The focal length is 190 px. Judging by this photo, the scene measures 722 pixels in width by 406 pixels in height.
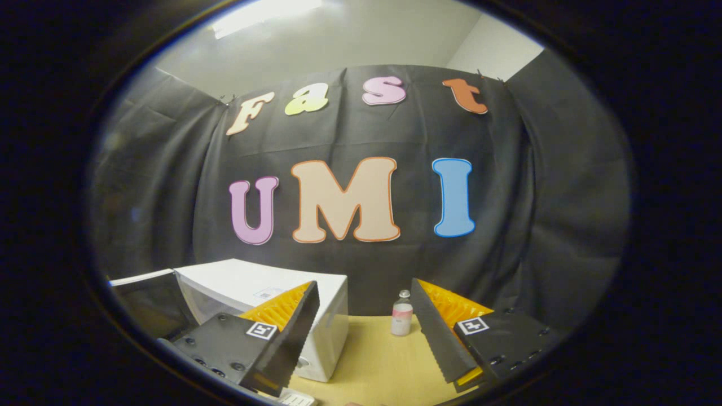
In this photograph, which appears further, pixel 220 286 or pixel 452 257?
pixel 452 257

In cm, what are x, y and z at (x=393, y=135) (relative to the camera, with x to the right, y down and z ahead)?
(11.2, -29.0, 59.7)

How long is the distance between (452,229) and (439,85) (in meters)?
0.738

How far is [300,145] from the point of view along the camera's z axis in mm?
635

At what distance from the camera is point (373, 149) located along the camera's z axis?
0.600m

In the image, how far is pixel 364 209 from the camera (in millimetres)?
577

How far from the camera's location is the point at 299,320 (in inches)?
3.15

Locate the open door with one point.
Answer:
(144, 299)

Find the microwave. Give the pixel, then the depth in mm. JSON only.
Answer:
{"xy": [265, 285], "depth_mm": 336}

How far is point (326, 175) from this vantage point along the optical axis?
59.9cm

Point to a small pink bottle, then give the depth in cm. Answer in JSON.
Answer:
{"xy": [401, 320], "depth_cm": 41.6}

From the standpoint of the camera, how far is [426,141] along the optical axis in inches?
22.79

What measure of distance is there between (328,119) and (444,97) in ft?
1.700

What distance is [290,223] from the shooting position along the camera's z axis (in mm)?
602

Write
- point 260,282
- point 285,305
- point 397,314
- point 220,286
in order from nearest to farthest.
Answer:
point 285,305
point 220,286
point 260,282
point 397,314

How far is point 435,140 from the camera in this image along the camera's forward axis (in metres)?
0.574

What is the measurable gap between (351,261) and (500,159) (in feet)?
2.314

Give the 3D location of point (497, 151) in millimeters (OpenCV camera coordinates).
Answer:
(532, -247, 534)

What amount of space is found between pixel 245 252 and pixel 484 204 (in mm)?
953

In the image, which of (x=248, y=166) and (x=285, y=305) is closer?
(x=285, y=305)
